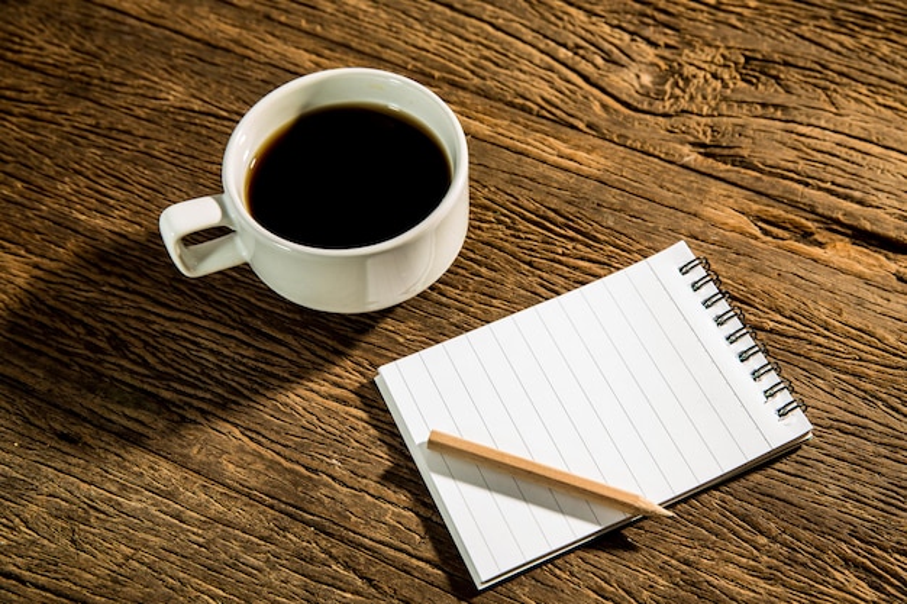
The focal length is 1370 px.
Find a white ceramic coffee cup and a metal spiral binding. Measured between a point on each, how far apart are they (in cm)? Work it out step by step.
White ceramic coffee cup: at (310, 262), depth ≈ 46.9 cm
Metal spiral binding: at (742, 335), depth ≈ 50.5 cm
Difference in the image plane ≈ 15.7 cm
Depth difference = 50.5 - 46.9 = 3.6 cm
Straight-line distance = sqrt(difference in the image plane^2 + depth difference^2) = sqrt(15.7^2 + 3.6^2) = 16.1 cm
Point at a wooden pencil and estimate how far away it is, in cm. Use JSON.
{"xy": [544, 474], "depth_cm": 48.1}
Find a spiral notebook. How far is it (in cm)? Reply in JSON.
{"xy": [593, 407], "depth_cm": 50.0}
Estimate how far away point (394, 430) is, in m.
0.505
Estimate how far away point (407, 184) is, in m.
0.502
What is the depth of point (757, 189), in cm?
55.2
